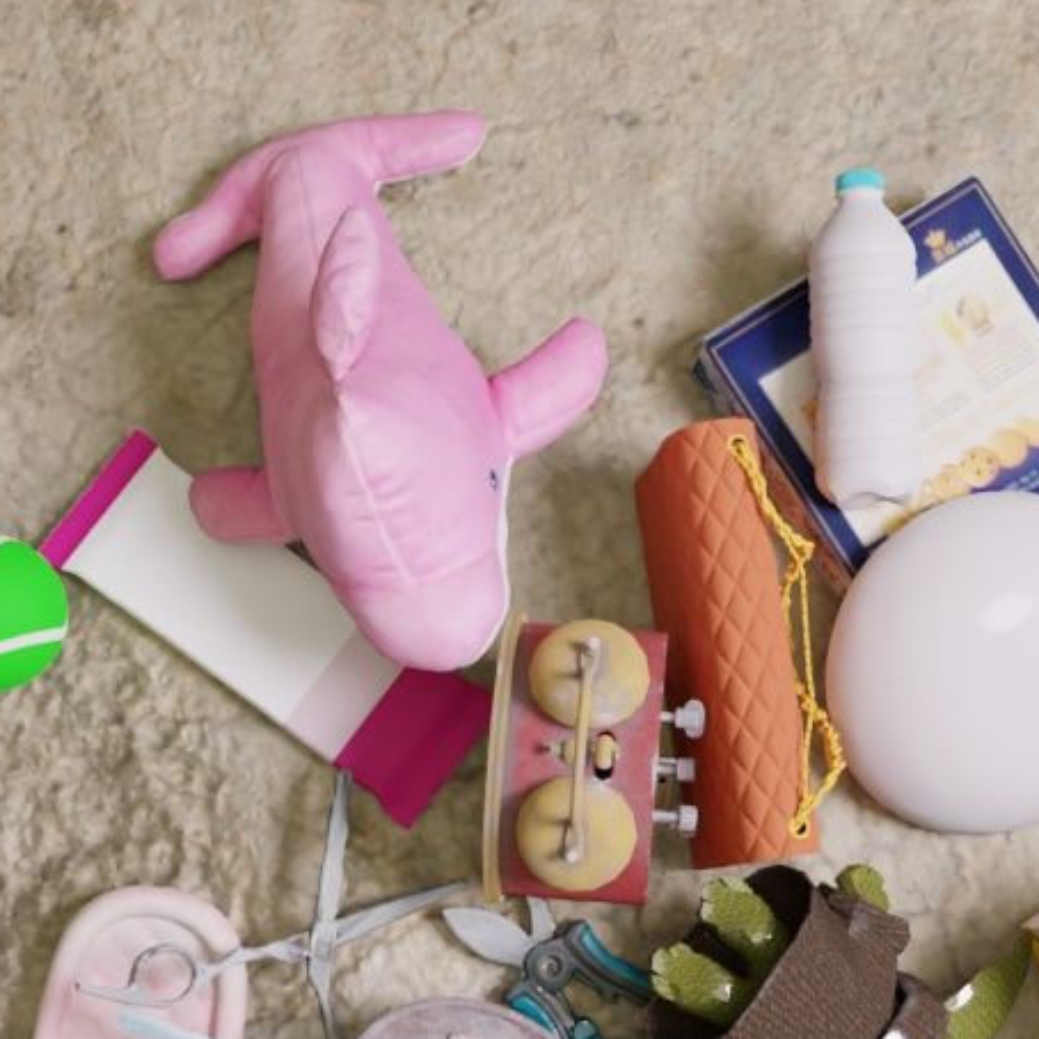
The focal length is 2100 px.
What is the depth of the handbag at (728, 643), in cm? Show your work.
Edges: (711, 418), (782, 860)
Actual span ≈ 18.4 cm
Apparent span = √((782 − 711)² + (860 − 418)²) = 448 px
Depth = focal length × actual span ÷ apparent span = 2100 × 18.4 ÷ 448 = 86.2 cm
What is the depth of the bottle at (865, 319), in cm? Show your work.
Edges: (857, 170), (872, 507)
Actual span ≈ 13.9 cm
Apparent span = √((872 − 857)² + (507 − 170)²) = 337 px
Depth = focal length × actual span ÷ apparent span = 2100 × 13.9 ÷ 337 = 86.6 cm
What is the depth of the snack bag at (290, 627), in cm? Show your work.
Edges: (84, 490), (457, 768)
Actual span ≈ 19.8 cm
Apparent span = √((457 − 84)² + (768 − 490)²) = 465 px
Depth = focal length × actual span ÷ apparent span = 2100 × 19.8 ÷ 465 = 89.4 cm
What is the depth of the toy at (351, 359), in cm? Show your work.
Edges: (432, 112), (432, 673)
Actual span ≈ 22.2 cm
Apparent span = 673 − 112 = 561 px
Depth = focal length × actual span ÷ apparent span = 2100 × 22.2 ÷ 561 = 83.1 cm
